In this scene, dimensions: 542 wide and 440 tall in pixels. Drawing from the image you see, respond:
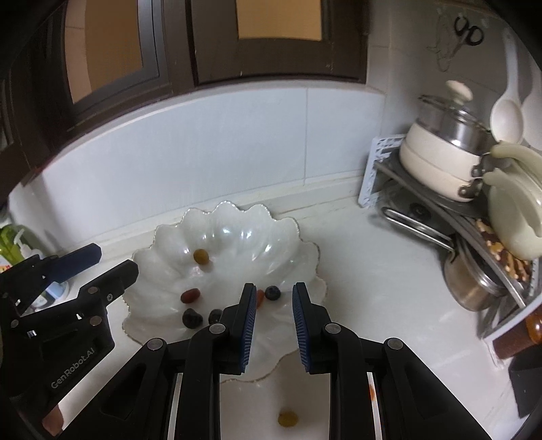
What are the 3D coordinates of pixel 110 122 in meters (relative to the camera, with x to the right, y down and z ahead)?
(-0.280, -0.189, 0.237)

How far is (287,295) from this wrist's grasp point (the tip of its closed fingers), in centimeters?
16.1

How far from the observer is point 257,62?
0.272m

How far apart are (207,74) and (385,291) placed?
46.2 centimetres

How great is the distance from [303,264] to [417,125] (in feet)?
0.968

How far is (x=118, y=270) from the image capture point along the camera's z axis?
0.110 metres

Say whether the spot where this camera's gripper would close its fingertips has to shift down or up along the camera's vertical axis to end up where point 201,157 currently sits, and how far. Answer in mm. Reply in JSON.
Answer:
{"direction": "up", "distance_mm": 158}

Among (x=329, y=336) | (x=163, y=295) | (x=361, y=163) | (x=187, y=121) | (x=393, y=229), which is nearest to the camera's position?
(x=329, y=336)

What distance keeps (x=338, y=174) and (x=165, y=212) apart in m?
0.360

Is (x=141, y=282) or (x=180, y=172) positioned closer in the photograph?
(x=141, y=282)

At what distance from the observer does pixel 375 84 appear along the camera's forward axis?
12.74 inches

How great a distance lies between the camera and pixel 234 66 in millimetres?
267

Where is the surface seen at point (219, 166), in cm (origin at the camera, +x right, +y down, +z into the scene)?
(-9.1, -11.2, 33.1)

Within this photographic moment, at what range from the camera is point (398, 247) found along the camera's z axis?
13.84 inches

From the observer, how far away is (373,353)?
64mm

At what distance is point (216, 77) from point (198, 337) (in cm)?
37.1

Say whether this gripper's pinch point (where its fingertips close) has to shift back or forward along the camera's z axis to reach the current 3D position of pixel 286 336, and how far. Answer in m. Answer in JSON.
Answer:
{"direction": "forward", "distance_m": 0.091}

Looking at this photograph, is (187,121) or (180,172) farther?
(180,172)

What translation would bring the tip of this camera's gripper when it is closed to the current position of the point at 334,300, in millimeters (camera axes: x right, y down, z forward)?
(88, 64, 161)

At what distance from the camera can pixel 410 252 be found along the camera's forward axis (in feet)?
1.120

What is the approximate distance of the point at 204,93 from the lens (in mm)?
260

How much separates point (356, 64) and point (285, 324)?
0.501m

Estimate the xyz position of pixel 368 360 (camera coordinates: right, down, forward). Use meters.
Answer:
(0.036, 0.048, 0.062)

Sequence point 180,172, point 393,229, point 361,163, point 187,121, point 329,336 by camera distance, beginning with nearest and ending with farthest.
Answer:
point 329,336 < point 187,121 < point 180,172 < point 393,229 < point 361,163

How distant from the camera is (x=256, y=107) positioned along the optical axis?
0.280 m

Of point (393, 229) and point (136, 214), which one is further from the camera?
point (393, 229)

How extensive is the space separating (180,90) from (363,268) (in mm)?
437
